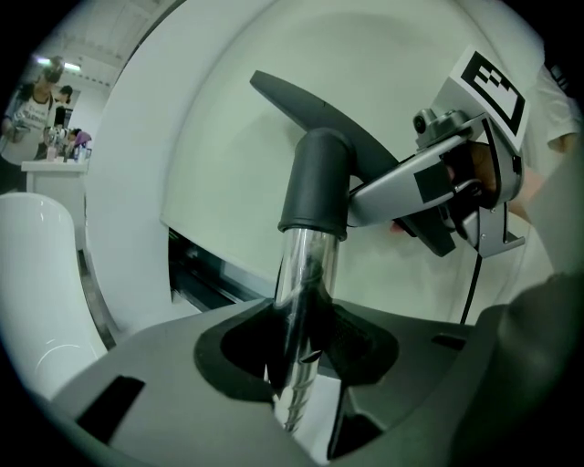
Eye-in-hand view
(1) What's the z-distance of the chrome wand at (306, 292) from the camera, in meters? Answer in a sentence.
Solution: In camera coordinates, the chrome wand at (306, 292) has a depth of 0.078 meters.
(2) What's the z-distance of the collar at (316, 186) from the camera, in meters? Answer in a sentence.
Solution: In camera coordinates, the collar at (316, 186) has a depth of 0.088 meters.
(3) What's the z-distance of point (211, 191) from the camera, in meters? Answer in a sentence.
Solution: In camera coordinates, point (211, 191) has a depth of 0.205 meters.
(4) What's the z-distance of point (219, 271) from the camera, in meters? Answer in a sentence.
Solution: In camera coordinates, point (219, 271) has a depth of 0.541 meters.
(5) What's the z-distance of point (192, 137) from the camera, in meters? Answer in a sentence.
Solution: In camera coordinates, point (192, 137) has a depth of 0.206 meters.
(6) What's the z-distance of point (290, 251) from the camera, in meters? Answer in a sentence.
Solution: In camera coordinates, point (290, 251) has a depth of 0.087 meters.
